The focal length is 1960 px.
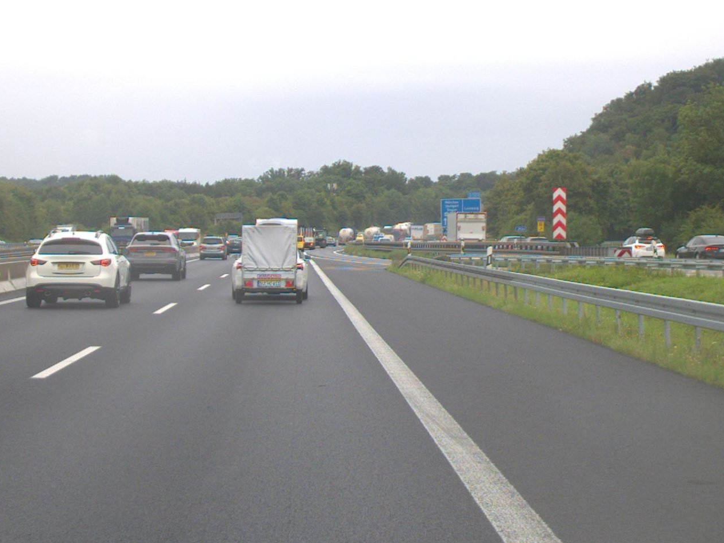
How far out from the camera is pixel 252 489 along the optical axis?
467 inches

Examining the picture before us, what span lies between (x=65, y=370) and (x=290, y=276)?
72.1 ft

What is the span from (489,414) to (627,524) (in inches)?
259

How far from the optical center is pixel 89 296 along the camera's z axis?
4124cm

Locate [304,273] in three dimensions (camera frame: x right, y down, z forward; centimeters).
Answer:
(-129, 5, 4370)

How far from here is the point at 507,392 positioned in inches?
773

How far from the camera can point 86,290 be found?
4033cm

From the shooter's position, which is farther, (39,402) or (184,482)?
(39,402)

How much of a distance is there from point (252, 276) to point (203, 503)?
110 ft

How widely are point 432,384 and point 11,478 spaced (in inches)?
332

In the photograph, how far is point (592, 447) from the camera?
46.7 feet

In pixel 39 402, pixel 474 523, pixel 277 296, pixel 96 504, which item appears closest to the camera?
pixel 474 523

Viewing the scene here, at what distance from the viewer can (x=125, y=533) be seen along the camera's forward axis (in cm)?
1010

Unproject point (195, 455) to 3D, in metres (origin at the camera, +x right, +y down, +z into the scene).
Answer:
(-1.16, 1.27, 13.64)

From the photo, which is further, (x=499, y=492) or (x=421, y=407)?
(x=421, y=407)

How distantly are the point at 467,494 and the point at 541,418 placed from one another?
5.22 meters

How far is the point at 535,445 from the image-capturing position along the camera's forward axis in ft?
47.5

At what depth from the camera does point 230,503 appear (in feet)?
36.2

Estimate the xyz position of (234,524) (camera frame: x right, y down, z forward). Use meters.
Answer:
(-0.66, 1.30, 10.13)

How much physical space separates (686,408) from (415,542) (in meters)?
8.43

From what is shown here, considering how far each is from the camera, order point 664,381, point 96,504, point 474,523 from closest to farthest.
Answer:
point 474,523, point 96,504, point 664,381

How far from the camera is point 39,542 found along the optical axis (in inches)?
386
